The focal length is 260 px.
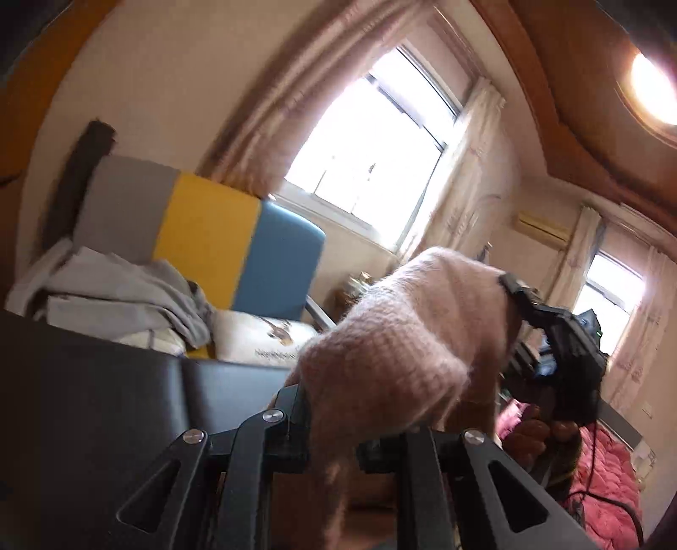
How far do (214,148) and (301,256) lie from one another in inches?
26.54

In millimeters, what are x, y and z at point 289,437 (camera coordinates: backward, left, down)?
(-72, 13, 45)

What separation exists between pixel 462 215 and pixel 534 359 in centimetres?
190.0

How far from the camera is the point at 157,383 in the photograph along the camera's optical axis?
0.404m

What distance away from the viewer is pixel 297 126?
0.974 meters

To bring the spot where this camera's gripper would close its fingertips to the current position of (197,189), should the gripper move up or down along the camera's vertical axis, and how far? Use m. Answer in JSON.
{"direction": "up", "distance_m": 0.437}

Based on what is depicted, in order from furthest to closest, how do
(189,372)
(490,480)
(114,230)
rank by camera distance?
(114,230)
(189,372)
(490,480)

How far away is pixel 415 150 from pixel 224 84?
4.653 feet

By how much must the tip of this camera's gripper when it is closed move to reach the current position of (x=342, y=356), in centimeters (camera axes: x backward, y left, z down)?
(4.9, -0.3, -1.5)

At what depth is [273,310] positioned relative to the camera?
1.179 meters

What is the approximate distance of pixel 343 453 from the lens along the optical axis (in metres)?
0.074

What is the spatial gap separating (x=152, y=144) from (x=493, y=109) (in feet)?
7.553

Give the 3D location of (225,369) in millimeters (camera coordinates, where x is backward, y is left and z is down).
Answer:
(-554, 250, 175)

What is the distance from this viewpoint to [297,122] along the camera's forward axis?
3.184 feet

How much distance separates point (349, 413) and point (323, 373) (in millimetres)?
16

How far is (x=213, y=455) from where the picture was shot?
0.202ft

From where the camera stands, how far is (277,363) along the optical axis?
87.5 centimetres

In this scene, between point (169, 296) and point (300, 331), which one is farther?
point (300, 331)

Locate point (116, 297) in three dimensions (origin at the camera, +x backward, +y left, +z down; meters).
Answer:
(-0.568, 0.632, 0.010)

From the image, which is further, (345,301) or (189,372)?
(345,301)

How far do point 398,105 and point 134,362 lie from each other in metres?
1.963

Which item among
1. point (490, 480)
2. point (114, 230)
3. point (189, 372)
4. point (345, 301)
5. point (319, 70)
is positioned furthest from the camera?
point (345, 301)

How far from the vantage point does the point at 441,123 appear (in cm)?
164.1

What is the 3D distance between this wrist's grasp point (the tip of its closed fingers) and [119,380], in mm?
472

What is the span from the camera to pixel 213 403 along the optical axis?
0.445 m

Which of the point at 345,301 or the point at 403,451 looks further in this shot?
the point at 345,301

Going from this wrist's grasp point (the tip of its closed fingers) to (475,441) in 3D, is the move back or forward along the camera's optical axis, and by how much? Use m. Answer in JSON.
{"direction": "back", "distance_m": 0.070}
